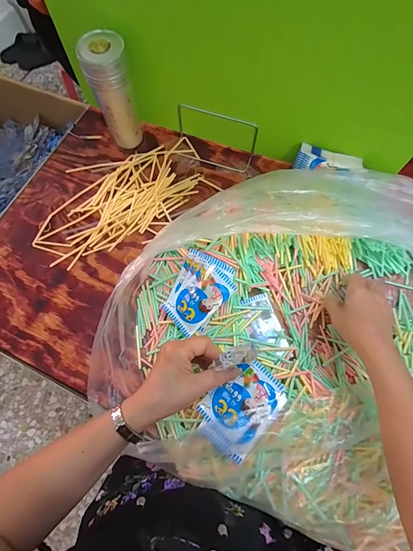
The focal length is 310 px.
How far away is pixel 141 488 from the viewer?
1.415ft

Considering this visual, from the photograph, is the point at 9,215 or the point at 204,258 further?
the point at 9,215

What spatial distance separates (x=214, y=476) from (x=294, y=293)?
0.953ft

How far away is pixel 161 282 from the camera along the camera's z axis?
20.00 inches

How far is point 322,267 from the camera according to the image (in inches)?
20.08

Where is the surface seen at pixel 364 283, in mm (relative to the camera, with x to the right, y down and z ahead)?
(228, 11, 441)

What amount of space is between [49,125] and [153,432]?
2.745 feet

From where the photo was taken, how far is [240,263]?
0.493m

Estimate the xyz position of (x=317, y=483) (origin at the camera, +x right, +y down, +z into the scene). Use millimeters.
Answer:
(137, 256, 377)

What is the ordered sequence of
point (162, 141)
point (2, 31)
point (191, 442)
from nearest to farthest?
1. point (191, 442)
2. point (162, 141)
3. point (2, 31)

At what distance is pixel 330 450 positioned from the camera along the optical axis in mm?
375

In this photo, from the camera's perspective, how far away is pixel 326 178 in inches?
19.32

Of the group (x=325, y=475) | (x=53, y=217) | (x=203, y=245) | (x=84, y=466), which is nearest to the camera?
(x=84, y=466)

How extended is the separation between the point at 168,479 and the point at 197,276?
28.8 cm

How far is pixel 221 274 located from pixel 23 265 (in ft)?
1.148

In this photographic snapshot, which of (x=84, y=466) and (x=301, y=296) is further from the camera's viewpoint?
(x=301, y=296)

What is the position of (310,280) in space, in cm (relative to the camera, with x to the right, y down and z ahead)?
(17.4, 0.8, 51.1)

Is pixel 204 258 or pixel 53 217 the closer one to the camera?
pixel 204 258

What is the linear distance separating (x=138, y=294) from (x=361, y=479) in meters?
0.392

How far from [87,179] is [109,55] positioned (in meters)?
0.218

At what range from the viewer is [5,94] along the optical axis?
896 mm

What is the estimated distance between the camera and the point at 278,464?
38.6 cm

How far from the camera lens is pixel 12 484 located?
1.016ft
